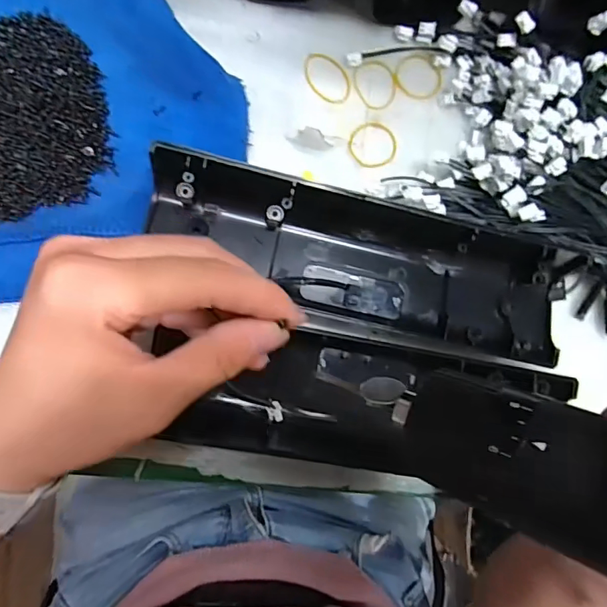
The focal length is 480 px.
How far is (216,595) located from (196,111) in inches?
12.87

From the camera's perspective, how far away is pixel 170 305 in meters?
0.159

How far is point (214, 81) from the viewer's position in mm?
276

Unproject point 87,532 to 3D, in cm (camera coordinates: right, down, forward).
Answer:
(-19.7, 21.0, 44.3)

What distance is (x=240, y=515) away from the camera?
0.408 meters

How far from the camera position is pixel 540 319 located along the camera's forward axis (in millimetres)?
294

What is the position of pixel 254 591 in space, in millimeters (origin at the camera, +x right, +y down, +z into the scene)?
(-36, 212, 354)

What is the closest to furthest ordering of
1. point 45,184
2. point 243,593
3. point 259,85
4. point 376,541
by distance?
point 45,184 → point 259,85 → point 243,593 → point 376,541

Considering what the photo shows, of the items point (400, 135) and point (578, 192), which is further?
point (400, 135)

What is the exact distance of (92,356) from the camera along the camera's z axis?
0.154 meters

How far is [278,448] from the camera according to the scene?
27.1 centimetres

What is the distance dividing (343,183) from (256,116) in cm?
6.6

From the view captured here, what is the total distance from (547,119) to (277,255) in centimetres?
16.6

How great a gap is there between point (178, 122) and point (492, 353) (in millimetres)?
226

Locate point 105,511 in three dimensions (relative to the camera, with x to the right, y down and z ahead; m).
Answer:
(-0.182, 0.191, 0.444)

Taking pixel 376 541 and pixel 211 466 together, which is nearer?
pixel 211 466

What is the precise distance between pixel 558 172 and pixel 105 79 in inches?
10.08

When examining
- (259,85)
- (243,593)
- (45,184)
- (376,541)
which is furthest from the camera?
(376,541)

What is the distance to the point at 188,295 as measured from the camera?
0.162 metres

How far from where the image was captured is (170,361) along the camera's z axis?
0.169 meters

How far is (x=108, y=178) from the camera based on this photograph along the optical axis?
27.2cm

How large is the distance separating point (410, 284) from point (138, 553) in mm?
325
